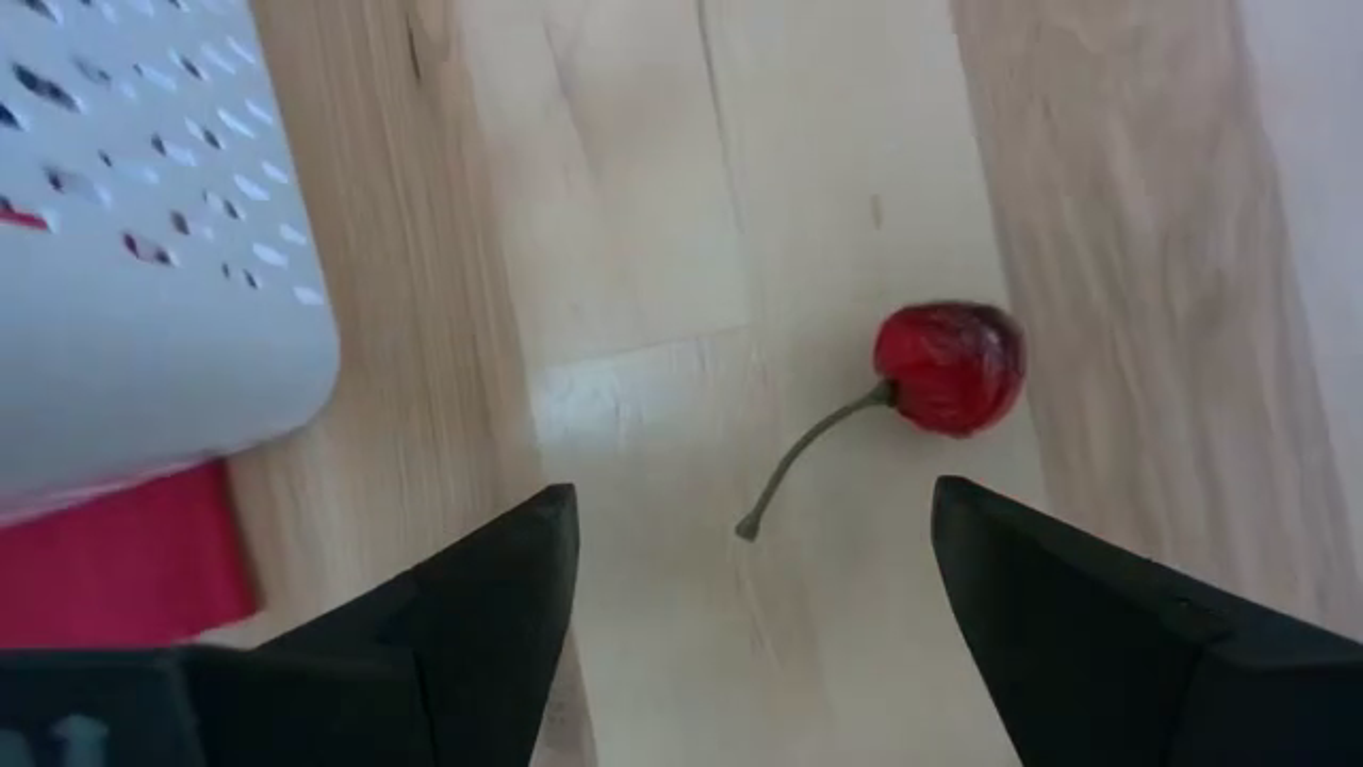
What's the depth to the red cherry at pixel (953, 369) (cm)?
11.3 cm
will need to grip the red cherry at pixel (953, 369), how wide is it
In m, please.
0.024 m
